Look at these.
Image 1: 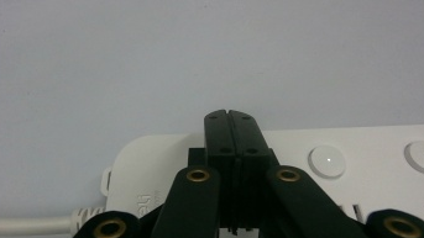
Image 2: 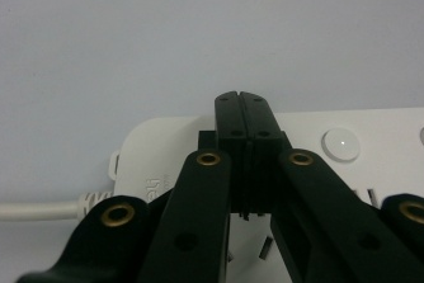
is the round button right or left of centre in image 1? right
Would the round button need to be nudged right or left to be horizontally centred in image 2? left
